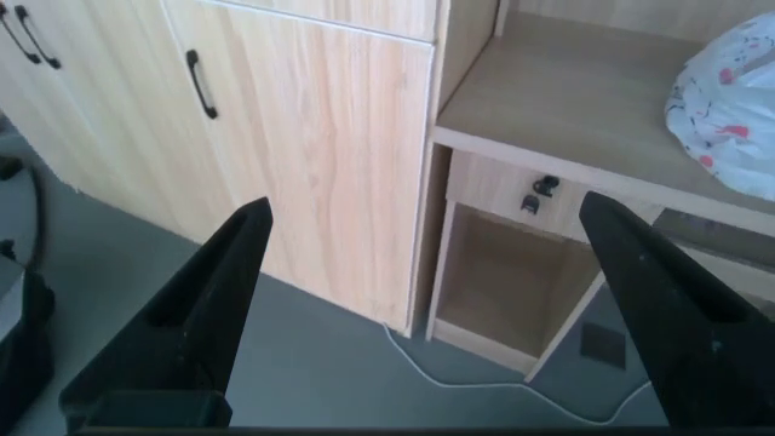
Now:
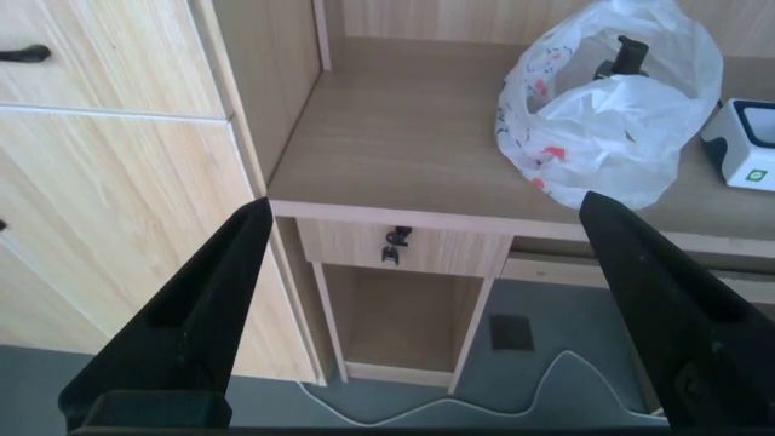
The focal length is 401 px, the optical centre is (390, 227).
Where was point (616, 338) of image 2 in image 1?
hidden
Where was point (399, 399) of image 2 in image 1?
[475, 371]
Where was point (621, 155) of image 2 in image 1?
out of view
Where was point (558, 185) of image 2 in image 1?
[730, 166]
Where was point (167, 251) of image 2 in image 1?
[329, 163]
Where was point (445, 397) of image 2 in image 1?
[521, 383]
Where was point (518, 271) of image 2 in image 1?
hidden
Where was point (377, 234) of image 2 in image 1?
[524, 180]
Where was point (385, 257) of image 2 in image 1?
[525, 205]
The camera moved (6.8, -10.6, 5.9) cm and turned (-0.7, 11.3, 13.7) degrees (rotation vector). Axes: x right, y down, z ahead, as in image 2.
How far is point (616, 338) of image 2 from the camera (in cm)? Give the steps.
Same point in image 1: hidden, so can't triangulate
Estimated depth ≈ 104.2 cm
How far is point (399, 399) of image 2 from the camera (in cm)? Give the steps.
Same point in image 1: (475, 371)
Lens distortion: small
Without the rotation = (475, 371) rotated by (0.7, -11.3, -13.7) degrees = (425, 347)
Shift in y = 347 − 399 = -52 px
Pixels from centre = 347 − 227 = 120 px
Depth = (focal length × move down − pixels from centre × move ahead) ÷ shift = (401 × (-10.6) − 120 × 5.9) ÷ (-52) = (-4250.6 − 708) ÷ (-52) = -4958.6 ÷ (-52) = 95.4 cm
